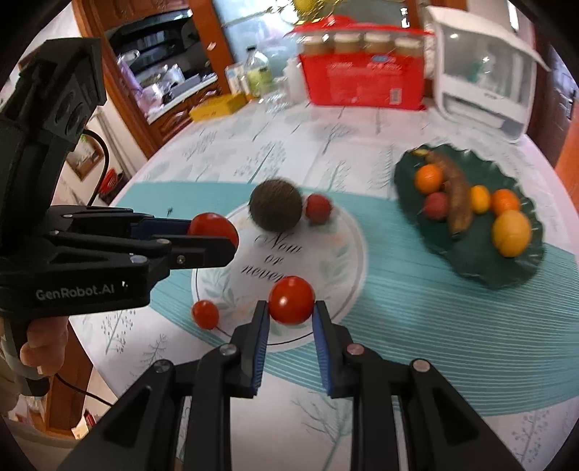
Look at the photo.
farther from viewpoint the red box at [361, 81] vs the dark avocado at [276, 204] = red box
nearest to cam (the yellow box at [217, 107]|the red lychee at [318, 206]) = red lychee
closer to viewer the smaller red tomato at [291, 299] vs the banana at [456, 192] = smaller red tomato
